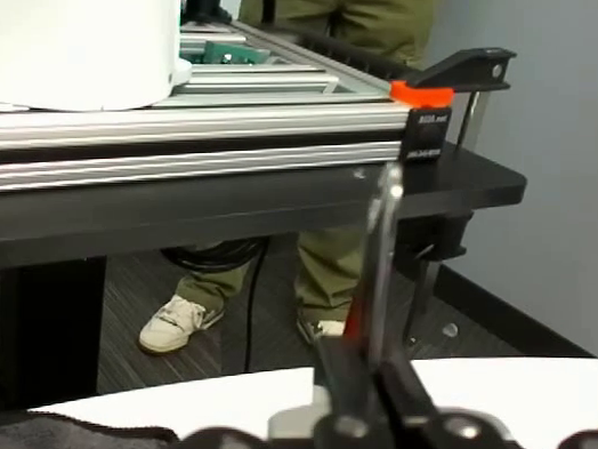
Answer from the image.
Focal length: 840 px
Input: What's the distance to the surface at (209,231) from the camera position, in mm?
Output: 448 millimetres
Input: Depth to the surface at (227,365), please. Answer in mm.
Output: 1867 millimetres
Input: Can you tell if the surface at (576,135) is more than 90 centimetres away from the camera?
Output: yes
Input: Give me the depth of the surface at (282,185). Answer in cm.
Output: 50.8 centimetres
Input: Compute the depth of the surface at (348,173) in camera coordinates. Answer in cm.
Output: 54.8 centimetres
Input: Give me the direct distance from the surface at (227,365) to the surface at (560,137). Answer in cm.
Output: 91.9 centimetres
